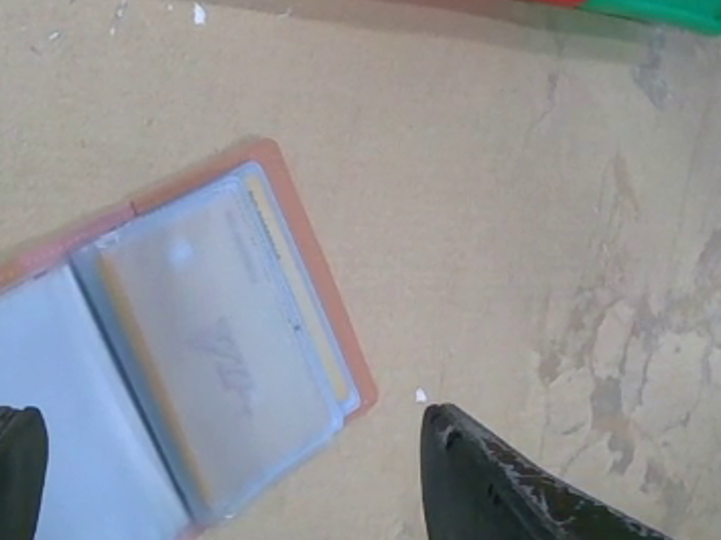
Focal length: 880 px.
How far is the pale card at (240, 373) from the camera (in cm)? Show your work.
Actual size ≈ 9.5 cm
Edges: (160, 207), (287, 470)
Apparent size = sqrt((287 - 160)^2 + (470 - 207)^2) = 292 px
Distance = focal length * actual size / apparent size = 880 * 9.5 / 292 = 28.6 cm
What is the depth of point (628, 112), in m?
0.432
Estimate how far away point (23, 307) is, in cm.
23.9
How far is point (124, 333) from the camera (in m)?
0.258
